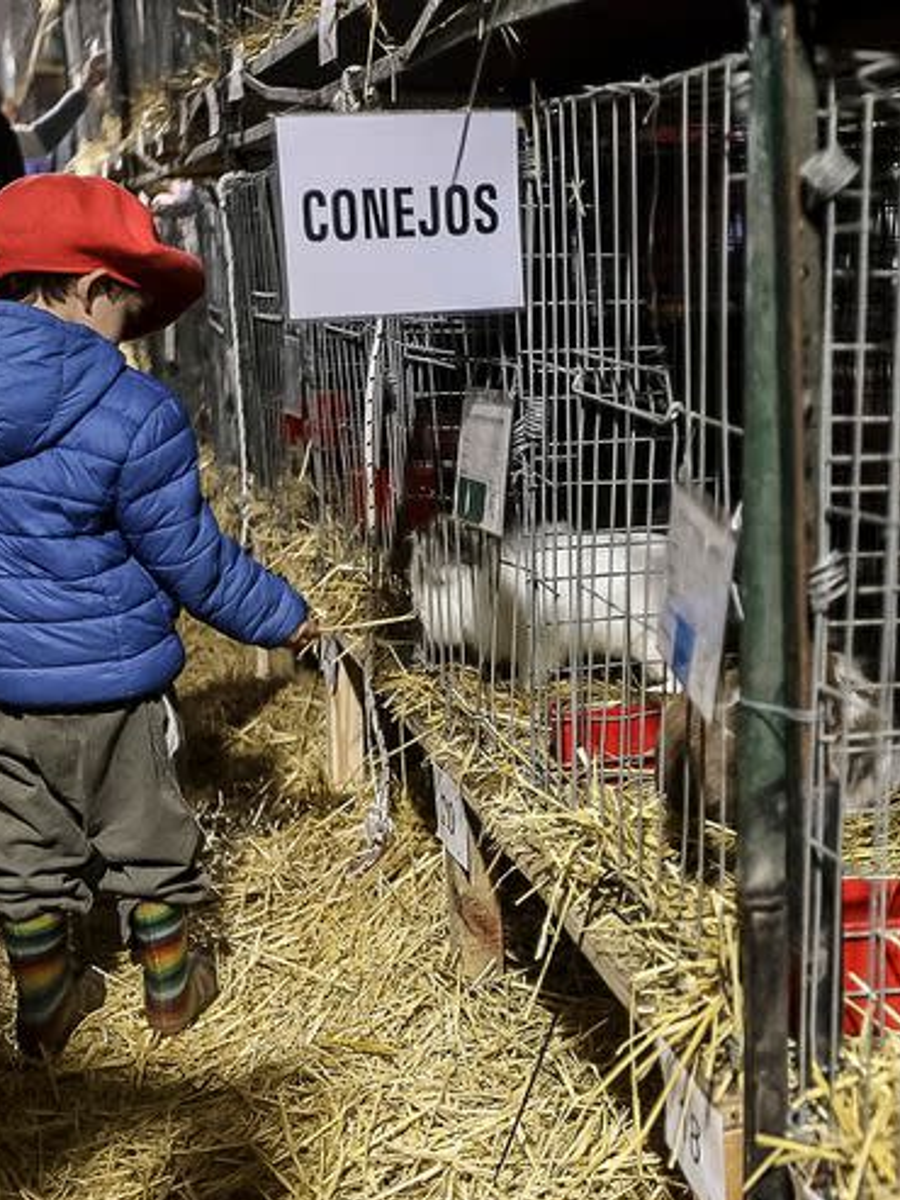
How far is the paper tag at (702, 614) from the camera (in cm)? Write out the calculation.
Endpoints: (707, 497), (686, 697)
True size ≈ 22.6 cm
Apparent size = √((707 - 686)² + (697 - 497)²) = 201 px
Focal length ≈ 1530 px
Distance from the camera = focal length · true size / apparent size = 1530 · 22.6 / 201 = 172.0 cm
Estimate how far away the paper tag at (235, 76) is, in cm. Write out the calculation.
Endpoints: (236, 45), (234, 102)
True size ≈ 15.8 cm
Apparent size = √((236 - 234)² + (102 - 45)²) = 57 px
Distance from the camera = focal length · true size / apparent size = 1530 · 15.8 / 57 = 424.1 cm
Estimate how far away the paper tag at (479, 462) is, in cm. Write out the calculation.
Endpoints: (489, 388), (477, 527)
True size ≈ 24.3 cm
Apparent size = √((489 - 477)² + (527 - 388)²) = 140 px
Distance from the camera = focal length · true size / apparent size = 1530 · 24.3 / 140 = 265.6 cm
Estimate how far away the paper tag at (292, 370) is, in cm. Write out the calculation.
Endpoints: (293, 333), (294, 415)
True size ≈ 25.7 cm
Apparent size = √((294 - 293)² + (415 - 333)²) = 82 px
Distance from the camera = focal length · true size / apparent size = 1530 · 25.7 / 82 = 479.5 cm
